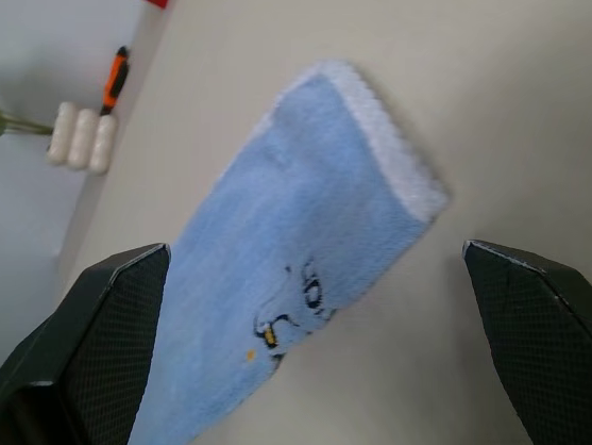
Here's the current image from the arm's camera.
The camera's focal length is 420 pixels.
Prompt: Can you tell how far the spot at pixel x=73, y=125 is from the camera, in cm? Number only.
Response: 59.4

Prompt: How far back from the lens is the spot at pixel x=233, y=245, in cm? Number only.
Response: 20.3

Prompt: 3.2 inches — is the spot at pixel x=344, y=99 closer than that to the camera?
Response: no

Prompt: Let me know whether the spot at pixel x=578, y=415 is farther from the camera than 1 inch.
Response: yes

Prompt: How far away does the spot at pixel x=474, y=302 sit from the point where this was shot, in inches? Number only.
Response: 3.9

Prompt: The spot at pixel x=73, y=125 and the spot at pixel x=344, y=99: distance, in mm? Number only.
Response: 567

